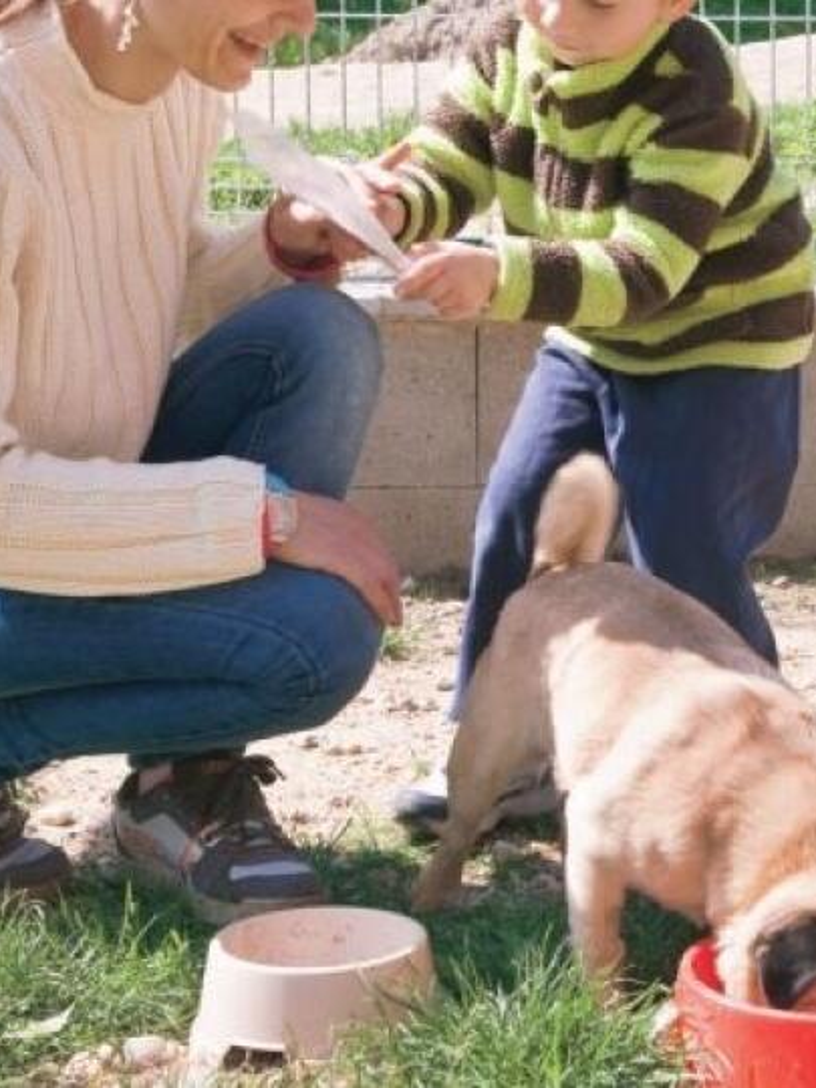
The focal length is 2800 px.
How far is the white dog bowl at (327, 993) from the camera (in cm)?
407.0
